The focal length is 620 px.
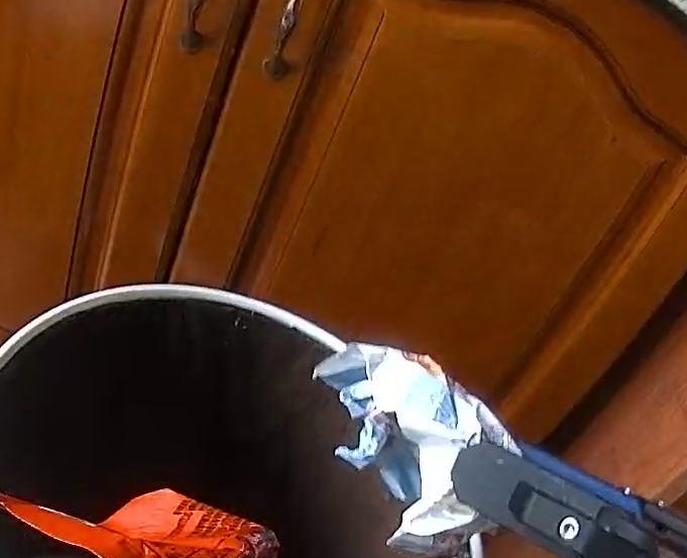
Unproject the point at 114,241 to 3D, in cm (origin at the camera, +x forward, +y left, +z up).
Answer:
(59.5, 22.0, 4.1)

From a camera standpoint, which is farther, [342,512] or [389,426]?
[342,512]

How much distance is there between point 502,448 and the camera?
6.41 inches

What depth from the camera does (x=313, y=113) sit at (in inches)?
20.84

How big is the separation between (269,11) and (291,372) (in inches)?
12.49

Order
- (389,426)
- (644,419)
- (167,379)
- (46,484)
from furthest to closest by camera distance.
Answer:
1. (644,419)
2. (167,379)
3. (46,484)
4. (389,426)

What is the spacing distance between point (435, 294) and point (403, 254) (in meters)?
0.052

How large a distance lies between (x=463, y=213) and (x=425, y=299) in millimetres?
97

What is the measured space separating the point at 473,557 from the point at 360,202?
383mm

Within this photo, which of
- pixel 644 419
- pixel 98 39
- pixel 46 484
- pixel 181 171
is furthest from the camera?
pixel 644 419

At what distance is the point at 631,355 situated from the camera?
75.6cm

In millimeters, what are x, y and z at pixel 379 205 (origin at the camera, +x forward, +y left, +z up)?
(567, -34, 66)

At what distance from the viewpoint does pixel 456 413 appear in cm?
17.9

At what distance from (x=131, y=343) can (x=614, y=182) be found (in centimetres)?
45.1

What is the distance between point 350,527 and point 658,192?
438mm

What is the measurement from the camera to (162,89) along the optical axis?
1.669 feet

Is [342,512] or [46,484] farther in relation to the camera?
[342,512]

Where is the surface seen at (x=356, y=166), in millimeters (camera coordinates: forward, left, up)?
(550, -14, 97)

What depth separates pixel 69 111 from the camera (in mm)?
523

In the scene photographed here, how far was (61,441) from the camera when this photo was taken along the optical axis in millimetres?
238

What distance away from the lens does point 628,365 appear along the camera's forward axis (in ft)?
2.466

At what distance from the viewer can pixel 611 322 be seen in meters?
0.616

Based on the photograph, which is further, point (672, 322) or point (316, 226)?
point (672, 322)
